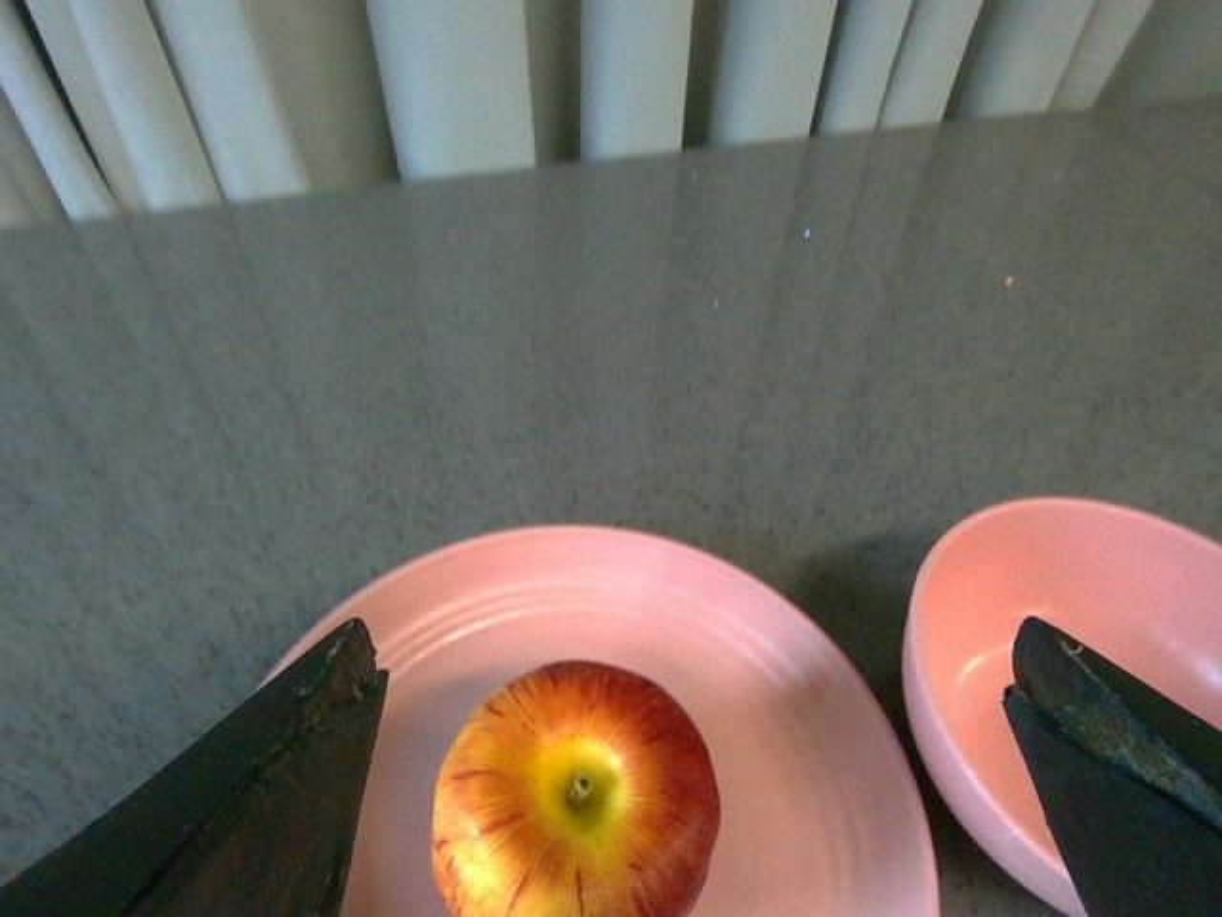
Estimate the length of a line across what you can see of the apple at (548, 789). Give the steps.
True size ~ 6.4 cm
Edges: (436, 789), (716, 789)
Size in the image = 716 - 436 = 280 px
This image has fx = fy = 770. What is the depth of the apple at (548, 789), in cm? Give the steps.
Distance = focal length * true size / size in the image = 770 * 6.4 / 280 = 17.6 cm
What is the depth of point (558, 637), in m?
0.27
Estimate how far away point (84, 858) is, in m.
0.06
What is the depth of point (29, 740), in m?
0.24
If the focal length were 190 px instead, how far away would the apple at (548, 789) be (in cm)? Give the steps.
Distance = focal length * true size / size in the image = 190 * 6.4 / 280 = 4.3 cm
